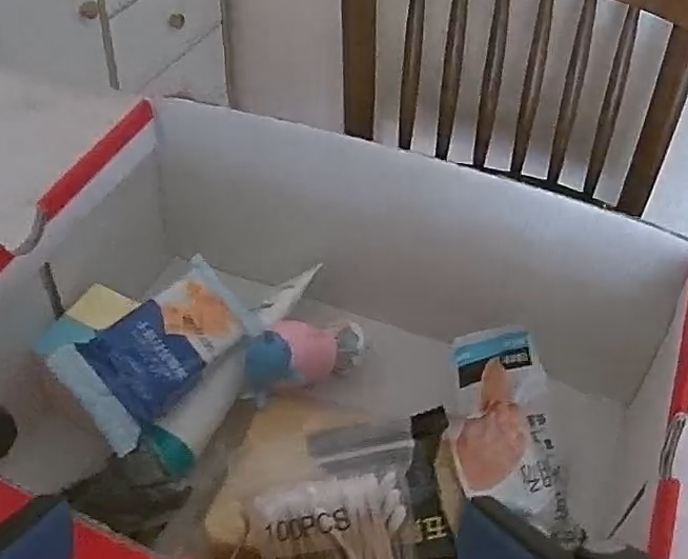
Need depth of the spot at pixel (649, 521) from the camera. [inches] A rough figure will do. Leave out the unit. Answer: 9
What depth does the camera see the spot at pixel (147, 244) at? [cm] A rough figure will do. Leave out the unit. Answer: 41
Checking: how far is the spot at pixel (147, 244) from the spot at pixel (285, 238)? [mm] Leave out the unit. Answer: 76
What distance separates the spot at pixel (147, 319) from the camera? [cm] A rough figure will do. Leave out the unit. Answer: 32
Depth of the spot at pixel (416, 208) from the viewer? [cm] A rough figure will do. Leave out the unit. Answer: 36
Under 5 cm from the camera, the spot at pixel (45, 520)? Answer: No.
